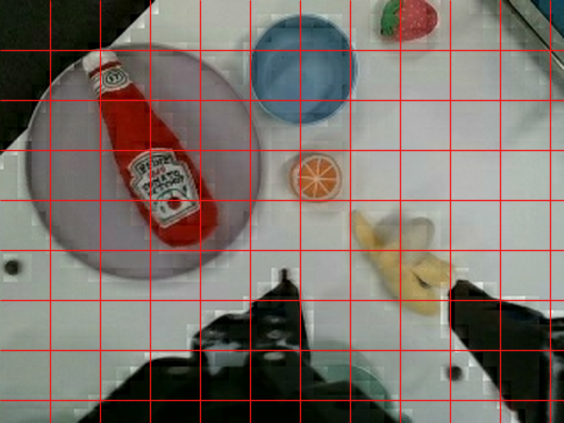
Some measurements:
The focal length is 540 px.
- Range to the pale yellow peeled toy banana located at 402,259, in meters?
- About 0.575 m
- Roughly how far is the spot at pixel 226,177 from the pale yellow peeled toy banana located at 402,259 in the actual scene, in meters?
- About 0.206 m
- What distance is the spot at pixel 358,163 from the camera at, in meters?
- About 0.588 m
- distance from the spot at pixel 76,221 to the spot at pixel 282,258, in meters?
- About 0.220 m
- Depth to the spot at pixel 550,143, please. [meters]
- About 0.600 m
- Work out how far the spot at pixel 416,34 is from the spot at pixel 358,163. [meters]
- About 0.151 m
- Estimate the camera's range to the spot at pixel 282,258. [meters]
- About 0.582 m
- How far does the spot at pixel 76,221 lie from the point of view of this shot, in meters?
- About 0.567 m
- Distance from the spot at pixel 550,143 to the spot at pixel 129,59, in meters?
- About 0.462 m
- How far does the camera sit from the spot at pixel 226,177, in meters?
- About 0.579 m
